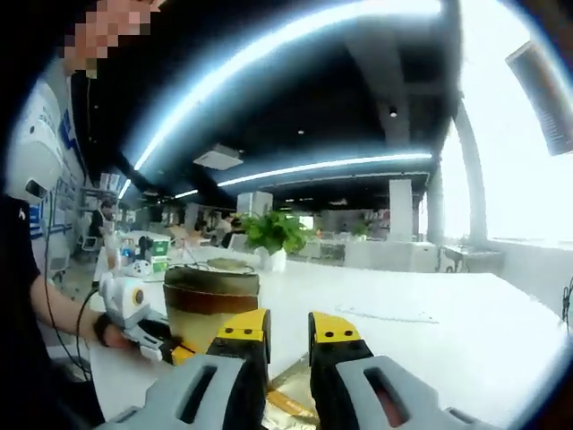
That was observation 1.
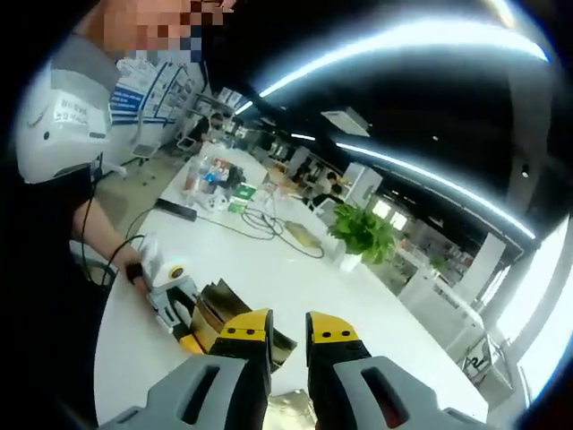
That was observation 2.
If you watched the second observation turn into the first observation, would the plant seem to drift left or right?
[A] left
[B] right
A
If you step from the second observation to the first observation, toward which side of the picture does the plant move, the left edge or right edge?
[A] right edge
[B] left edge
B
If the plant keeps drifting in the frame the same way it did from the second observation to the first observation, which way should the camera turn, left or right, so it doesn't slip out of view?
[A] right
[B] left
B
